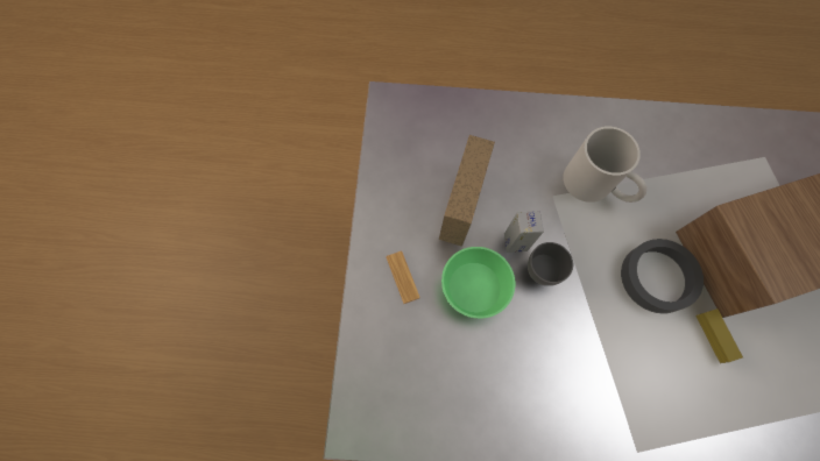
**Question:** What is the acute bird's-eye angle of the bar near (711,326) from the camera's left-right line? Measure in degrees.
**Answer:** 73

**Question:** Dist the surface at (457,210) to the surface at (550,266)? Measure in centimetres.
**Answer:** 16.6

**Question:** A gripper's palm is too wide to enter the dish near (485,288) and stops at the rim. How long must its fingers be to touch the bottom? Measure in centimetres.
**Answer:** 3.2

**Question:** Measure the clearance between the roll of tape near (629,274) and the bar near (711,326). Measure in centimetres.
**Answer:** 1.8

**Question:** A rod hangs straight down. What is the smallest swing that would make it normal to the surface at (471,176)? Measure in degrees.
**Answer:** 0

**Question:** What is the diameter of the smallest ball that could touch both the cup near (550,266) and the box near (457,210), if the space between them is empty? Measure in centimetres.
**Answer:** 8.8

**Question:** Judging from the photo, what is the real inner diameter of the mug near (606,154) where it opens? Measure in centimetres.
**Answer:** 6.6

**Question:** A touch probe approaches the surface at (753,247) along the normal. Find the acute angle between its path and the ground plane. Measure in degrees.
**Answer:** 90

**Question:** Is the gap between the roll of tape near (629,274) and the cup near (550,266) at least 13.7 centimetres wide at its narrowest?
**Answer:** nope

